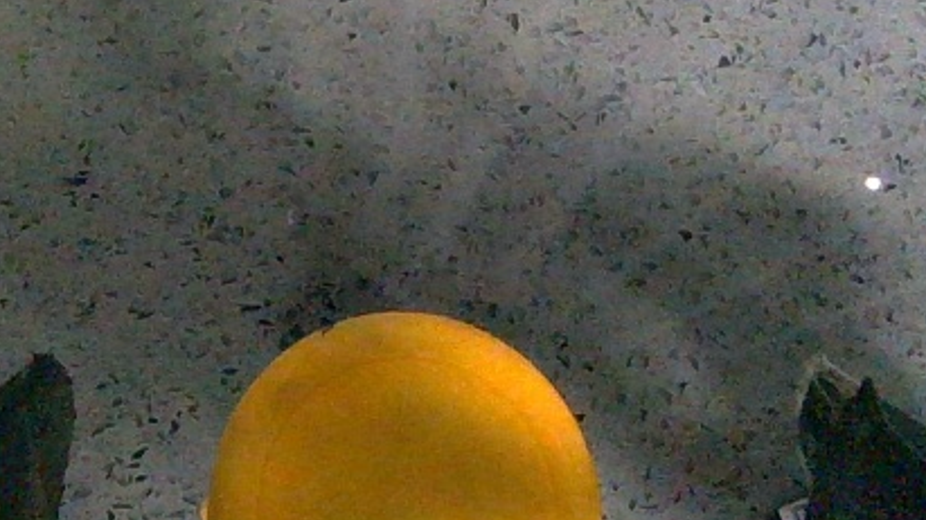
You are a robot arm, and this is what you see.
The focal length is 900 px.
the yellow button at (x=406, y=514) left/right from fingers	0.4 centimeters left
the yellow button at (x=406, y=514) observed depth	8.2 centimeters
